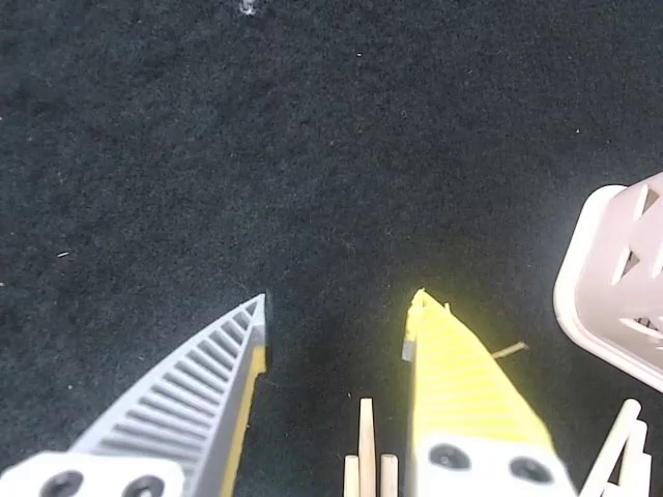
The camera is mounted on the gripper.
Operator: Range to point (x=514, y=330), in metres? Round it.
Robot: 0.18 metres
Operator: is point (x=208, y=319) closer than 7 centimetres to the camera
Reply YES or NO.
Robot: NO
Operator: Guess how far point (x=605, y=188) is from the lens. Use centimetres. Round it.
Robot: 20 centimetres
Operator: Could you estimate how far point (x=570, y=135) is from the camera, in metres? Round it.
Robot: 0.21 metres
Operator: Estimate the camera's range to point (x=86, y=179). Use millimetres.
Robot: 167 millimetres
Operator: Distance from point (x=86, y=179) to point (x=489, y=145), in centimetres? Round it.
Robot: 16 centimetres
